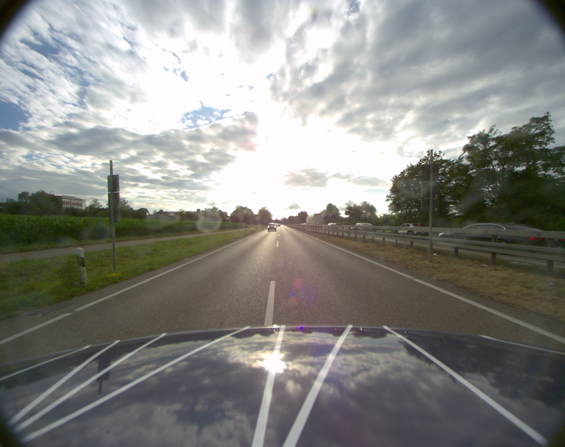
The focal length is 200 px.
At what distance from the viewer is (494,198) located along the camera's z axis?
1824 cm

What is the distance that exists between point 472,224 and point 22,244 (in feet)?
114

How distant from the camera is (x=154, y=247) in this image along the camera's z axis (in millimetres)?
13740

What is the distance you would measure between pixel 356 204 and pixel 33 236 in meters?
54.9

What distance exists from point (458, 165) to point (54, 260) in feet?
101

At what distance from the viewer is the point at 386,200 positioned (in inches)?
1343

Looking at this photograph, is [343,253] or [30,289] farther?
[343,253]

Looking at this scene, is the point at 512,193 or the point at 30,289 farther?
the point at 512,193

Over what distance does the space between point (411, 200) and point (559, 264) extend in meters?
26.2

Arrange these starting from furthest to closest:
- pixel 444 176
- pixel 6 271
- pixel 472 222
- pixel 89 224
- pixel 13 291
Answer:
pixel 444 176, pixel 472 222, pixel 89 224, pixel 6 271, pixel 13 291

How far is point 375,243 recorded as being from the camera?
14.9 meters

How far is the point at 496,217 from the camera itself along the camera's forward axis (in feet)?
59.0

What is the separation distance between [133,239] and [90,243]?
3.85 metres

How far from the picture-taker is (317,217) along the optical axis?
175ft

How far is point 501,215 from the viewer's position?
18.0 meters

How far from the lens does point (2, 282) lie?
234 inches

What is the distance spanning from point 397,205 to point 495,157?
546 inches

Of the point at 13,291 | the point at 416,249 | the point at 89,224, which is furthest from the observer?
the point at 89,224

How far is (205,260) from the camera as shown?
370 inches

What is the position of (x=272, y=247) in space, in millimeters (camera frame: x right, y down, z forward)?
(-761, 1501, 13443)

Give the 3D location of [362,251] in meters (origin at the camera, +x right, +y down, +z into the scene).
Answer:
(4.08, 1.36, 10.30)

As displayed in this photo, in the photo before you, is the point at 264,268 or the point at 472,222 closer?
the point at 264,268

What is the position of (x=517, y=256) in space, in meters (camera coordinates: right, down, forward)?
(6.65, 0.88, 5.64)
